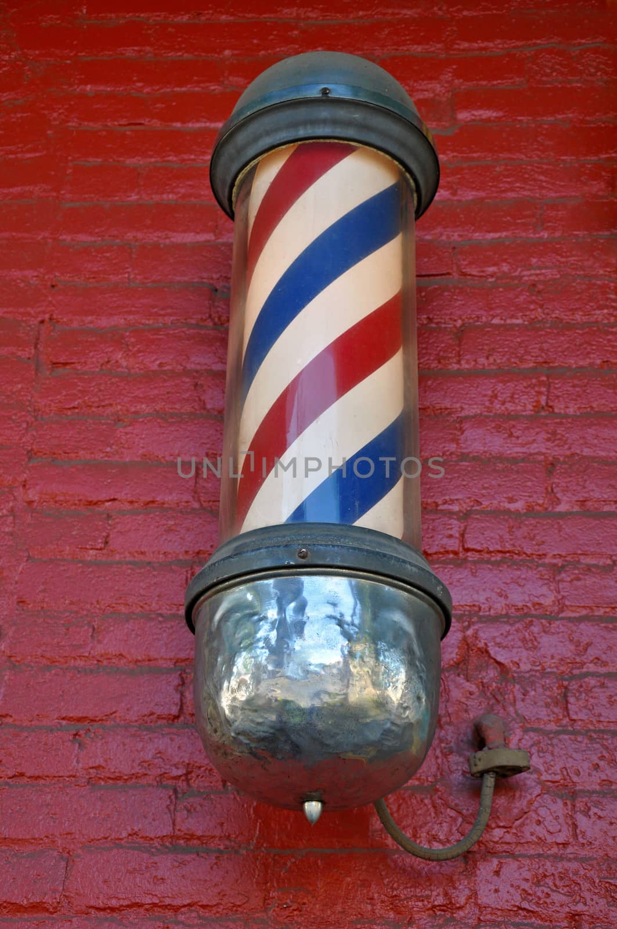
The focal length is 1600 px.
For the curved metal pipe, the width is 0.10 metres.
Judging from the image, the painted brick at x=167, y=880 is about 0.20 metres long.
